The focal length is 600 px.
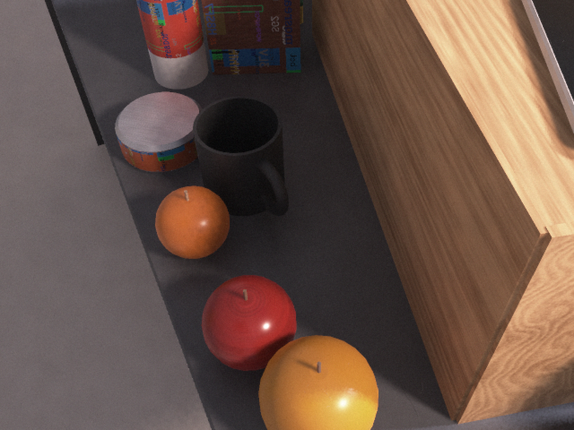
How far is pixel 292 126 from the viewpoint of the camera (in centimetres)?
61.1

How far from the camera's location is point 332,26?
23.52 inches

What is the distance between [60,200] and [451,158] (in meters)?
1.38

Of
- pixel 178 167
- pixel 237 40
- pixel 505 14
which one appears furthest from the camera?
pixel 237 40

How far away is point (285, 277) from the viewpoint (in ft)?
1.62

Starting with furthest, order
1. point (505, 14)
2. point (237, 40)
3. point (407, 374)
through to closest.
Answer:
point (237, 40) → point (407, 374) → point (505, 14)

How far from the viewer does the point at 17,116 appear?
5.785 feet

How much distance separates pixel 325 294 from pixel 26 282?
1105mm

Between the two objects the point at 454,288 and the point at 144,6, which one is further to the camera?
the point at 144,6

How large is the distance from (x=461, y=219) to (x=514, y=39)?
0.353 ft

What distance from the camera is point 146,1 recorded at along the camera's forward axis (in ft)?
1.90

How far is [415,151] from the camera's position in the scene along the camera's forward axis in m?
0.40

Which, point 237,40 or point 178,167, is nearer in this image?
point 178,167

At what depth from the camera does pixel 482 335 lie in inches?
13.16

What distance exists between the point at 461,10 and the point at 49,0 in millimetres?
1215

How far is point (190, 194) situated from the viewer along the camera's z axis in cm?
48.0

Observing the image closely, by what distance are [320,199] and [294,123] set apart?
0.11 m

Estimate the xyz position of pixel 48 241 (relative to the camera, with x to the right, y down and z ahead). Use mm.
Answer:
(-578, 64, 1461)

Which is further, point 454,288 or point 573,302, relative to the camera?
point 454,288

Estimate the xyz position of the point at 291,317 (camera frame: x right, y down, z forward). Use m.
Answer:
(0.003, 0.071, 0.417)

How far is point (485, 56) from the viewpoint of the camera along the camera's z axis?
334 millimetres

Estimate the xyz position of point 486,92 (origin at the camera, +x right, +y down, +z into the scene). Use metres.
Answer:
(0.104, -0.064, 0.315)

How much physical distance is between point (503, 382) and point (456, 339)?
0.121 feet
